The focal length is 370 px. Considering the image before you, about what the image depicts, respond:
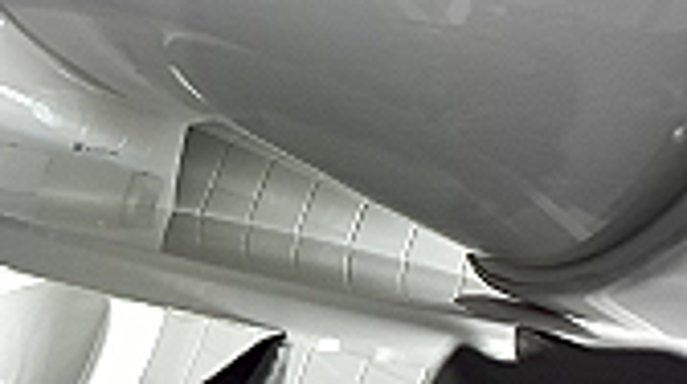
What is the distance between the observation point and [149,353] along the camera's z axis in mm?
502

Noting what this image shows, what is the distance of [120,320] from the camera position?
1.425ft

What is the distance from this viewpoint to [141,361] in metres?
0.494

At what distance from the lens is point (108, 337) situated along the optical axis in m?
0.430

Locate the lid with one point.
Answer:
[431,91]

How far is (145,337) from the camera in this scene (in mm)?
484

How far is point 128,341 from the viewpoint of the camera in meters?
0.459
